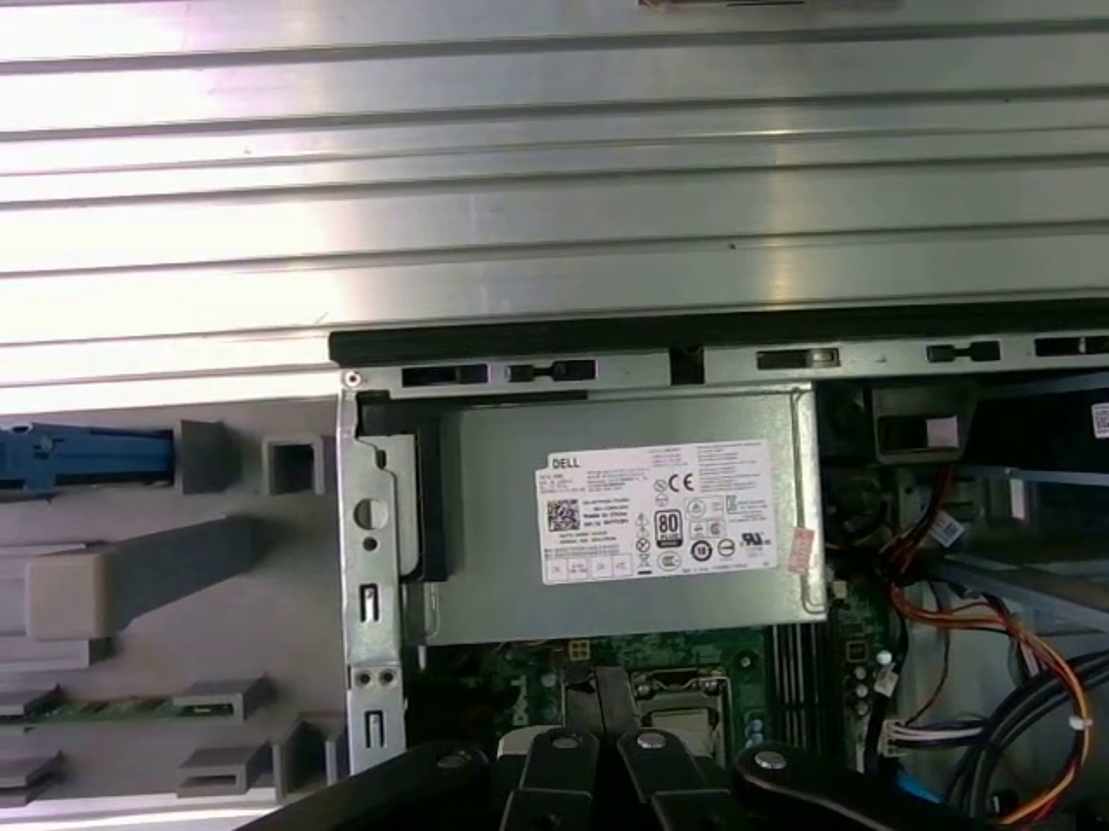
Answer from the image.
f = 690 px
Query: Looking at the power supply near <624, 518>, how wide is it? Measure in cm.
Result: Probably around 7.6cm.
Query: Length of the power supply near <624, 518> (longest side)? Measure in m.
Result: It comes to about 0.121m.
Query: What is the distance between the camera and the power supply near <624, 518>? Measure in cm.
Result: Roughly 22.3cm from the viewpoint.
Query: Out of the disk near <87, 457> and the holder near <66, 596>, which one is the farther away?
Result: The disk is the farther one.
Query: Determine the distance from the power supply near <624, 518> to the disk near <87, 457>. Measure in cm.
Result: 21.8cm
